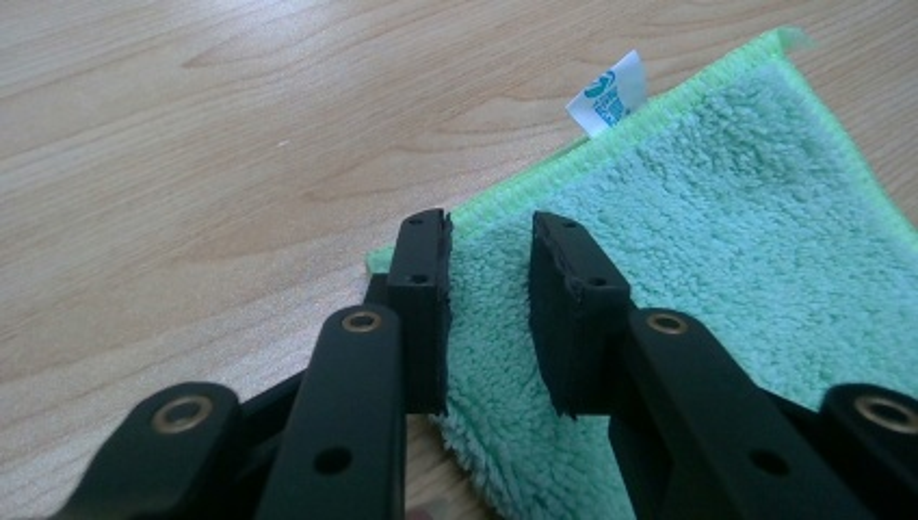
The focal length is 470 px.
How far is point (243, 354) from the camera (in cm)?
10.1
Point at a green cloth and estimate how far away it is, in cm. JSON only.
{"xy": [722, 191], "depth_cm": 11.3}
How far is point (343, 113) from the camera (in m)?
0.128
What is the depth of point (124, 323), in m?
0.101
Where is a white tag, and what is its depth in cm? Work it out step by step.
Pixel: (613, 96)
Edges: (600, 79), (629, 114)
Apparent span = sqrt((629 - 600)^2 + (114 - 79)^2) = 45 px
Real span: about 1.1 cm
Depth = focal length * real span / apparent span = 470 * 1.1 / 45 = 11.5 cm
